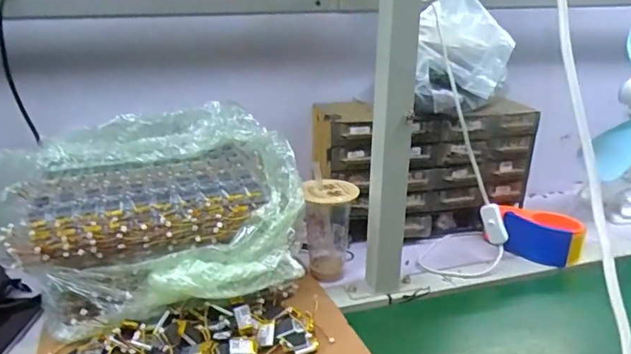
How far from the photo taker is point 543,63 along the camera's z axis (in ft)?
3.46

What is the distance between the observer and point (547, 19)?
101.2 cm

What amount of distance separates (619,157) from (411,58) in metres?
0.54

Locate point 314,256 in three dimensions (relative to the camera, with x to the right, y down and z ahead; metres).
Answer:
(-0.001, 0.121, 0.769)

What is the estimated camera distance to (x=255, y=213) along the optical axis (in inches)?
23.89

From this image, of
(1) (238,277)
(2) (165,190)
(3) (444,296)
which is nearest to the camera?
(1) (238,277)

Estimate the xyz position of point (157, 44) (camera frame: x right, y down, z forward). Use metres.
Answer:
(-0.316, -0.264, 1.004)

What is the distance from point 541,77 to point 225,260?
804mm

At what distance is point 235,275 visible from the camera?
577 mm

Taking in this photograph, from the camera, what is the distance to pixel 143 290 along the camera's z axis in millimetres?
560

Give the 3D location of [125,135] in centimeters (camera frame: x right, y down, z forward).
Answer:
(-29.5, -6.4, 77.6)

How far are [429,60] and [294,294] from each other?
1.275ft

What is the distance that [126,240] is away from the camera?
57.7 cm

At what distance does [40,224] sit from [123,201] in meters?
0.10

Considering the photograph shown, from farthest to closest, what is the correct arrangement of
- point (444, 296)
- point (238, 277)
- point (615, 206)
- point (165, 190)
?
1. point (615, 206)
2. point (444, 296)
3. point (165, 190)
4. point (238, 277)

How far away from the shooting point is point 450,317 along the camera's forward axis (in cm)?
68.2

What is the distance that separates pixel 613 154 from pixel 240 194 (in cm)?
68.7

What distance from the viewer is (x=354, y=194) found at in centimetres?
70.7

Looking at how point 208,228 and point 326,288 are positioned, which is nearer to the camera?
point 208,228

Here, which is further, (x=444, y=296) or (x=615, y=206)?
(x=615, y=206)

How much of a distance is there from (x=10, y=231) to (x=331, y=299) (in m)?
0.40

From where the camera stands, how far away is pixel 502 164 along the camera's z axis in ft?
2.83
